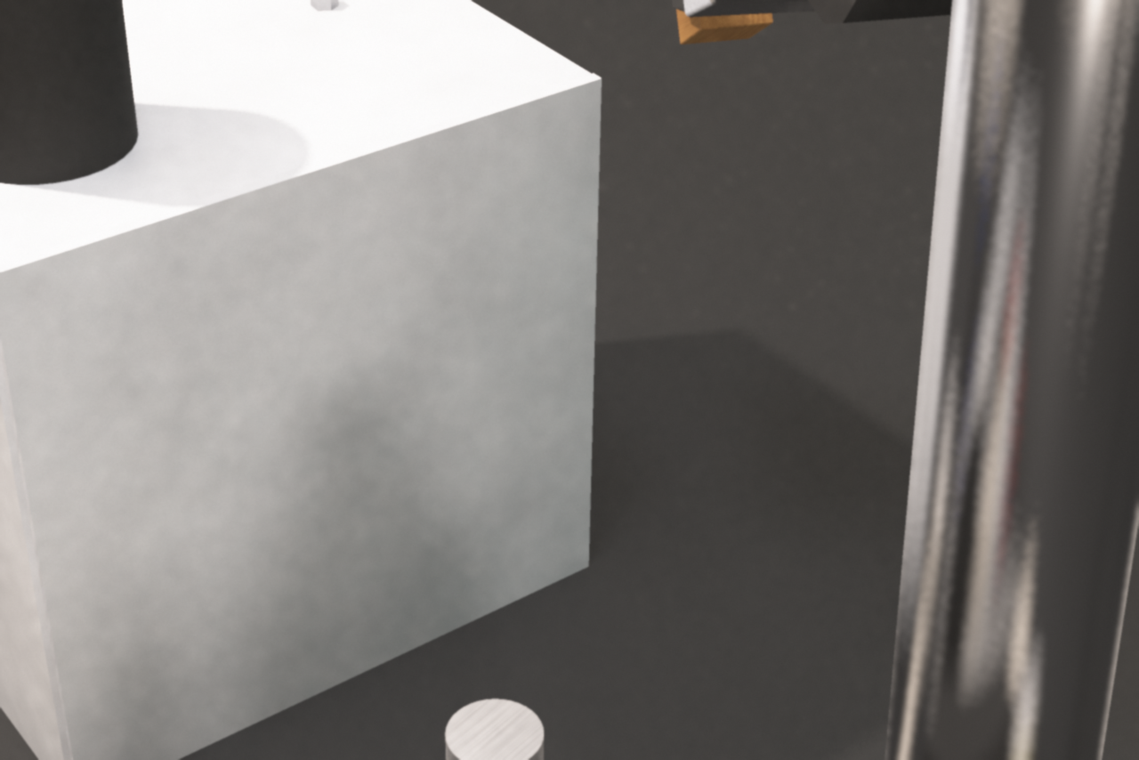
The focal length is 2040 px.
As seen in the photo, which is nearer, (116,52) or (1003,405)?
(1003,405)

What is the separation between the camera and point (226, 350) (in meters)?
0.93

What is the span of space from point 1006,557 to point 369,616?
48.1cm

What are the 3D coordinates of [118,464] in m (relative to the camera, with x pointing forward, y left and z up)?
(0.927, 0.204, -0.038)

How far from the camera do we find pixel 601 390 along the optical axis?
1317 millimetres

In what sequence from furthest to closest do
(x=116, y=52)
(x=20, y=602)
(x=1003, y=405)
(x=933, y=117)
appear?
(x=933, y=117), (x=20, y=602), (x=116, y=52), (x=1003, y=405)

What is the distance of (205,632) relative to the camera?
1.01 m

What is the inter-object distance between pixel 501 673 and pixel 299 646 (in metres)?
0.11

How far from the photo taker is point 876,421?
1294 mm

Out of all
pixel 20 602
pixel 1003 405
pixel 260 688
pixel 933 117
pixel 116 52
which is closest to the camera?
pixel 1003 405

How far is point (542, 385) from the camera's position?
1075mm

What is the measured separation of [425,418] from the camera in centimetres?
103.4

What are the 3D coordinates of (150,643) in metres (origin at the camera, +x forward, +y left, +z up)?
(0.992, 0.203, -0.128)

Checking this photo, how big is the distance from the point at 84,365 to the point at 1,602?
6.61 inches

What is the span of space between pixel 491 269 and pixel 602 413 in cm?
30.0

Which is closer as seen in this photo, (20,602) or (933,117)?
(20,602)

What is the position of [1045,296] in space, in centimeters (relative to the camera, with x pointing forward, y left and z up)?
(62.4, -14.5, 2.5)

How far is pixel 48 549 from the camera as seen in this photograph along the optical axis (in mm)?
925

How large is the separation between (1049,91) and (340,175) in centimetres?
41.2

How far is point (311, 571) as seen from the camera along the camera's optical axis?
1036 mm

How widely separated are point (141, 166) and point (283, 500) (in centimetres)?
18.3

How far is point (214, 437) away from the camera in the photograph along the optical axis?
3.130 ft
